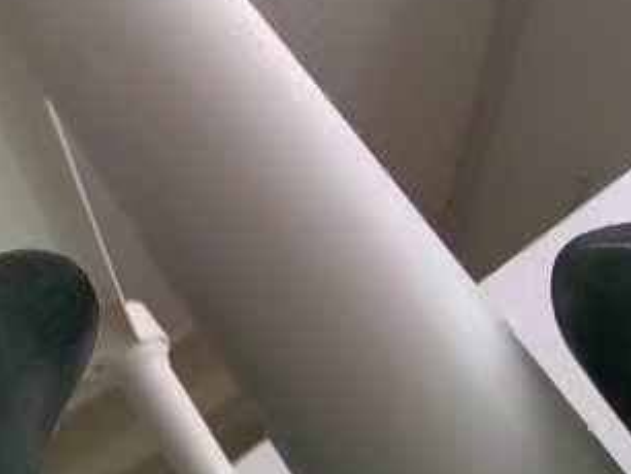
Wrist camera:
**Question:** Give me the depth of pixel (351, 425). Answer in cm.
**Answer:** 8.2 cm.

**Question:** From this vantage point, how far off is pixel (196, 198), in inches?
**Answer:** 3.5 in.

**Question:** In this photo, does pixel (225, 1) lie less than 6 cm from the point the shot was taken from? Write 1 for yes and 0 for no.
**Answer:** 0

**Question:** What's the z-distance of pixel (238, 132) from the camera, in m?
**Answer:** 0.090 m.

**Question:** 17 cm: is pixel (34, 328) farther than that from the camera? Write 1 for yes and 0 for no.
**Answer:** 0

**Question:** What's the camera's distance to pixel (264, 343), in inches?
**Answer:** 3.4 in.

